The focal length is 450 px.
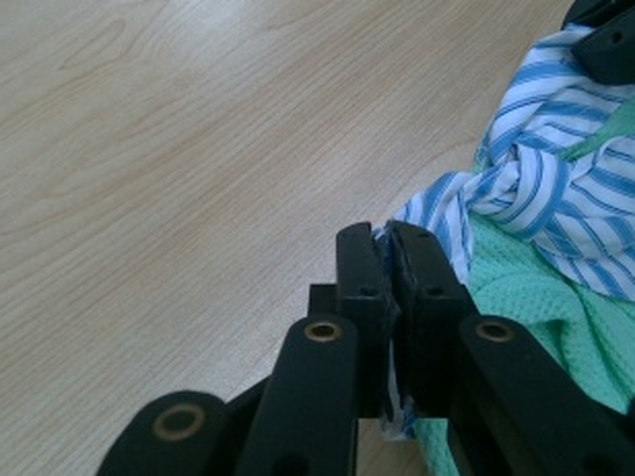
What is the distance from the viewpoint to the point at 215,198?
0.560ft

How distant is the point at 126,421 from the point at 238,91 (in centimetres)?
13.2

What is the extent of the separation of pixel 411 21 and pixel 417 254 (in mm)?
162

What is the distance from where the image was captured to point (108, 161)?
0.177m

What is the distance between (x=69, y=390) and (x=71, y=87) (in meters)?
0.124

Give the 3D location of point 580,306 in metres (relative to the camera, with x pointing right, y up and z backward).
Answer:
(0.084, -0.022, -0.139)

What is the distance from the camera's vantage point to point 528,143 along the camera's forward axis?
134 mm

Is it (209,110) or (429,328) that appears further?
(209,110)

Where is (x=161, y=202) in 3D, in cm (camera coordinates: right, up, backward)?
(-5.8, 1.3, -17.0)

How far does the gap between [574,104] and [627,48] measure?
19mm

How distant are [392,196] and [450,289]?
99 mm

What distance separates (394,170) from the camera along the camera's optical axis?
176mm

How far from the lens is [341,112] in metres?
0.187

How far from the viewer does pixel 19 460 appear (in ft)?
0.447

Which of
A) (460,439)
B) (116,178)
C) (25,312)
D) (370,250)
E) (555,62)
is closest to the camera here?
(460,439)

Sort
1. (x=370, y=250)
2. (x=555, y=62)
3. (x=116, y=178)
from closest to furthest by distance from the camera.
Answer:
(x=370, y=250), (x=555, y=62), (x=116, y=178)

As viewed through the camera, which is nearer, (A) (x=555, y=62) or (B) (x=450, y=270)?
(B) (x=450, y=270)

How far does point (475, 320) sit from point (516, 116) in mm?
86

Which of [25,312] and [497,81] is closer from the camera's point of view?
[25,312]

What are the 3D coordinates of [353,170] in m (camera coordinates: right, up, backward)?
(0.014, 0.027, -0.176)

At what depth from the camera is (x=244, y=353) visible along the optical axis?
148mm

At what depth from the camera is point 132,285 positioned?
0.157 m

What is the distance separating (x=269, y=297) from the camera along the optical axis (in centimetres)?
15.6
